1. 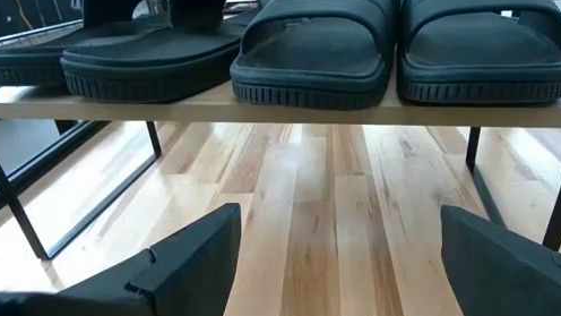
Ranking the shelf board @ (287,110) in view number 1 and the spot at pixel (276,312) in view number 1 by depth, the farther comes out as the spot at pixel (276,312) in view number 1.
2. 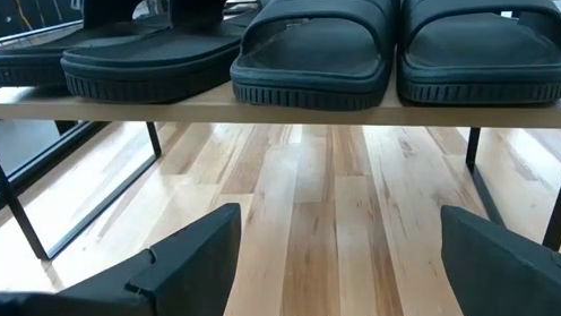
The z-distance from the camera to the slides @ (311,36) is 24 cm.
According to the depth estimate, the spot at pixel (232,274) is 10 cm from the camera.
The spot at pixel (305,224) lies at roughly 35 cm from the camera.
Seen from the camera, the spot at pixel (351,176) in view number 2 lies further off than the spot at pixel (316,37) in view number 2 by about 18 cm.
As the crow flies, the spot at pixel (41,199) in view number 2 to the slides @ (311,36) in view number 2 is 37 cm.
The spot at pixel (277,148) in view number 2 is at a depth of 49 cm.
